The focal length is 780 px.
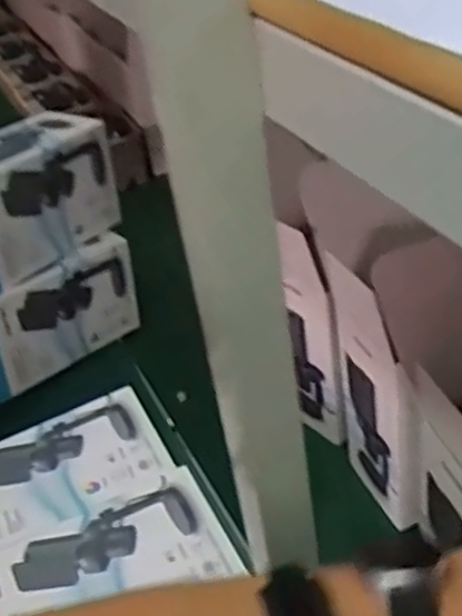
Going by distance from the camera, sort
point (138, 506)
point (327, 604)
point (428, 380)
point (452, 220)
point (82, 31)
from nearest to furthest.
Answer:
point (452, 220)
point (327, 604)
point (428, 380)
point (138, 506)
point (82, 31)

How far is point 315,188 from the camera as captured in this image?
0.747 meters

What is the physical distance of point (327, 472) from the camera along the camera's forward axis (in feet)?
3.418

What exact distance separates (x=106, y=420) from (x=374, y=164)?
644 millimetres

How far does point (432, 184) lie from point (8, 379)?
2.894 feet

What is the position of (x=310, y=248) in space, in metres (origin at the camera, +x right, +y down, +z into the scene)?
(0.081, -0.061, 0.811)

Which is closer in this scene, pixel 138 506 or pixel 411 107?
pixel 411 107

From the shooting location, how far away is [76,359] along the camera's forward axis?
44.91 inches

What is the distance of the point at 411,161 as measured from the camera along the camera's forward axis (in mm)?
272

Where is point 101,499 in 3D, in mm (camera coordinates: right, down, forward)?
(-130, 193, 767)

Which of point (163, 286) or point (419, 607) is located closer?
point (419, 607)

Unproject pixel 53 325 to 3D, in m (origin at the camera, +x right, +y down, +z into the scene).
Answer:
(-0.246, 0.024, 1.074)

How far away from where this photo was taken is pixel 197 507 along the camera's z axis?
0.742 meters

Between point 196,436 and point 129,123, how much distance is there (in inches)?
32.02

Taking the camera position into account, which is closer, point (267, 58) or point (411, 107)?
point (411, 107)

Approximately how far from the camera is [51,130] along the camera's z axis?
1084mm

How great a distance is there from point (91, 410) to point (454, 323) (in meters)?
0.422

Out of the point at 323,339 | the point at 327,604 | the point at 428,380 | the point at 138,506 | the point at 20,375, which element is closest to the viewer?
the point at 327,604

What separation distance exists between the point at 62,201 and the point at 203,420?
358 millimetres

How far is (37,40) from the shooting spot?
7.416ft

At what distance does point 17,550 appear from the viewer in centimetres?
73.2

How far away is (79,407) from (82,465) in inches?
3.65

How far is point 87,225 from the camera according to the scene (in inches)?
43.46
